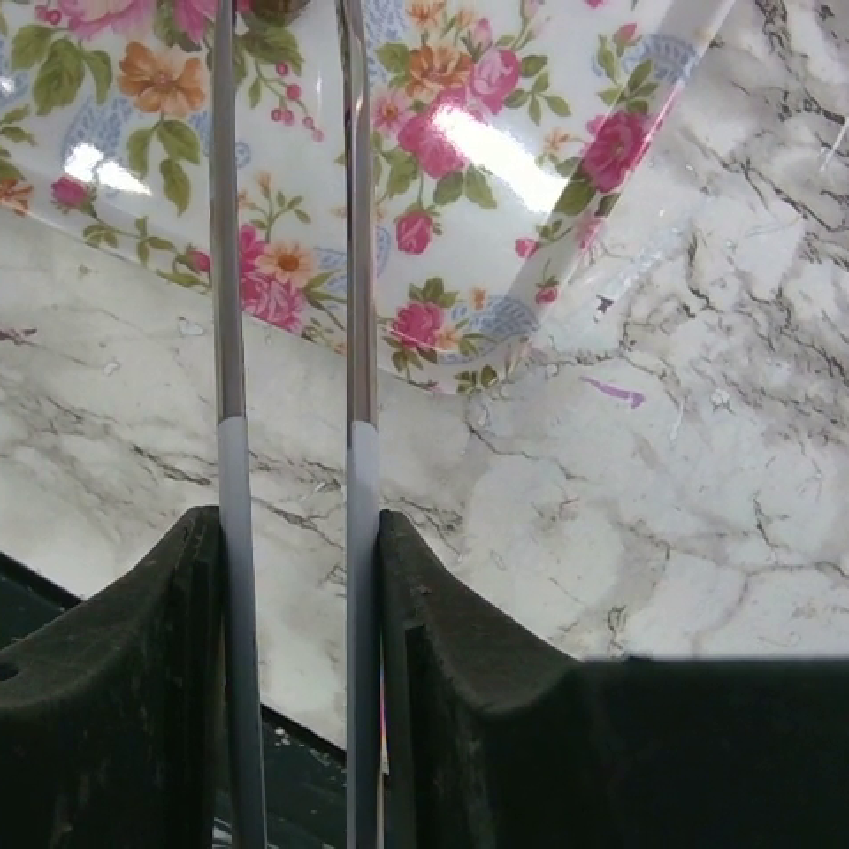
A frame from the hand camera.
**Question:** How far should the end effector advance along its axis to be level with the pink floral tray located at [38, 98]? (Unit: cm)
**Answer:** 13.4 centimeters

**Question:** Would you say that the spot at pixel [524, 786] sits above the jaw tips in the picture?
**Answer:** no

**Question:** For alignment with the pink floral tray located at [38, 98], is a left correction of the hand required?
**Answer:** yes

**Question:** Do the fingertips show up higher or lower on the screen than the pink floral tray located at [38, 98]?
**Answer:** lower

